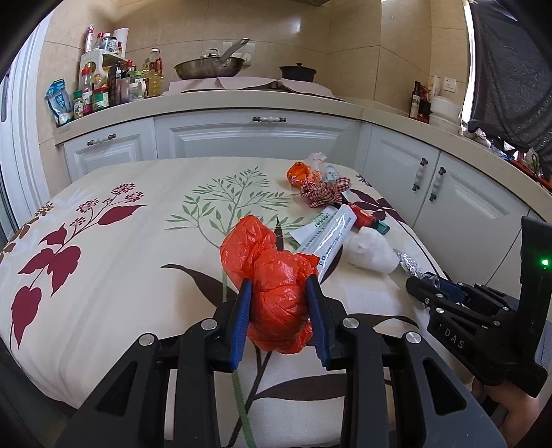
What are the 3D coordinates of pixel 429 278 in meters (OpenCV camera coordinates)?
(0.157, 0.049, 0.176)

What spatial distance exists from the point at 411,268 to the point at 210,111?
67.5 centimetres

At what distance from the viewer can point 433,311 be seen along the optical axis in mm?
119

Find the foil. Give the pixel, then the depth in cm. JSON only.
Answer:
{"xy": [409, 264], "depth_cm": 20.7}

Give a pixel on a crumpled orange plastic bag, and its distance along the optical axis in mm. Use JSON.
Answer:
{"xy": [273, 272], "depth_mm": 114}

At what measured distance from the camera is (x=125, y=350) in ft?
0.350

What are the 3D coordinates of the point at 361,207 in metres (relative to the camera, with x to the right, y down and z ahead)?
(0.133, -0.039, 0.321)

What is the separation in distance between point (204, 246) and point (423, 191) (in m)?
0.673

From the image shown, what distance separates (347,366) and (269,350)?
0.058 metres

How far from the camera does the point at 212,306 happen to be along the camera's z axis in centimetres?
15.6

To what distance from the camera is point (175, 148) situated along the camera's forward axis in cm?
60.9

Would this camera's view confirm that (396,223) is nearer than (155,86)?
Yes

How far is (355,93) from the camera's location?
88.2cm

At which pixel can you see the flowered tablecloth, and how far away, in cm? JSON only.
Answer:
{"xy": [121, 248], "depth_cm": 19.5}

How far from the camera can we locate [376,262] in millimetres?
190

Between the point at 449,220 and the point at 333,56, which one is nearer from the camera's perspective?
the point at 449,220

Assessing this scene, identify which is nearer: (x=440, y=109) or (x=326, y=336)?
(x=326, y=336)

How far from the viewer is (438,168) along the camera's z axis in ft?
1.620

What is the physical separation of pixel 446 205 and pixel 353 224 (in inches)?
19.30

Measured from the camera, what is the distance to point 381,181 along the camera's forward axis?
75.2cm
